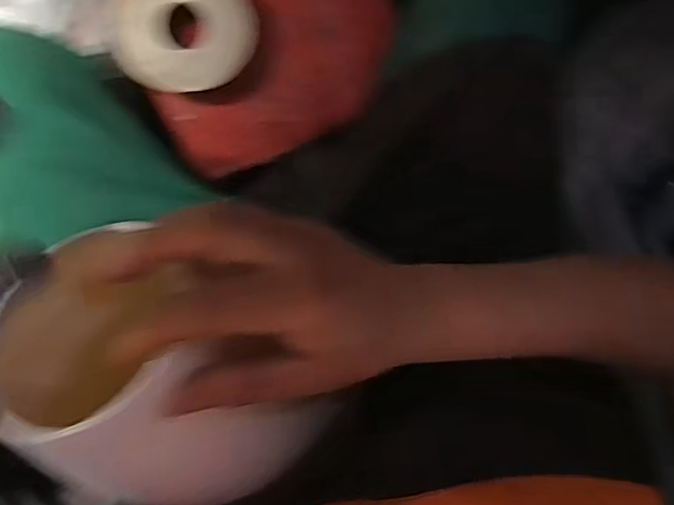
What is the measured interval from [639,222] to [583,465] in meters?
0.281

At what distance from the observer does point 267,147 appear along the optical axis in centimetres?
48.9

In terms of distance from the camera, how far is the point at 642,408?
0.311 metres

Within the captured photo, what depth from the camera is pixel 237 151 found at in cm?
49.1

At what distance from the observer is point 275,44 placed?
0.460m

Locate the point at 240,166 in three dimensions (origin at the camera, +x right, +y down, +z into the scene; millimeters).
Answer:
(-84, -77, 499)

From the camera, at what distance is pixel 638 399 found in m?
0.313

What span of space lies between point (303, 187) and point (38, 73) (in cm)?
20.7

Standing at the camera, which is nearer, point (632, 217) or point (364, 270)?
point (364, 270)

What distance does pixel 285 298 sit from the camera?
237 mm

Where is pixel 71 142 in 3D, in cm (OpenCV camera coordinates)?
(-19.3, -8.3, 42.6)

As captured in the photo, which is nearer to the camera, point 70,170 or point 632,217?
point 70,170

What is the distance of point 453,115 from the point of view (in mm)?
397

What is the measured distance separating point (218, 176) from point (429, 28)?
0.738ft

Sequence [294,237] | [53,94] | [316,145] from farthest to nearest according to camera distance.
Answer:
1. [316,145]
2. [53,94]
3. [294,237]

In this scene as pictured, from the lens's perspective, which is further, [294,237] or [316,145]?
[316,145]

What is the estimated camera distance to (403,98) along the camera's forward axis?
41.1 centimetres

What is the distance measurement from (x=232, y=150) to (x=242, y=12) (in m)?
0.116

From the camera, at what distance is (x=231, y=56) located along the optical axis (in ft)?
1.449

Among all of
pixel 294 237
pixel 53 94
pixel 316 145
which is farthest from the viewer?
pixel 316 145

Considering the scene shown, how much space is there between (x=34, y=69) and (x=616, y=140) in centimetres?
51.3

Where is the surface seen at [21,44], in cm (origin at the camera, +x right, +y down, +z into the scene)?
(-22.7, -15.2, 41.7)

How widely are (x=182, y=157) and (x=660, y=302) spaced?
0.386 m
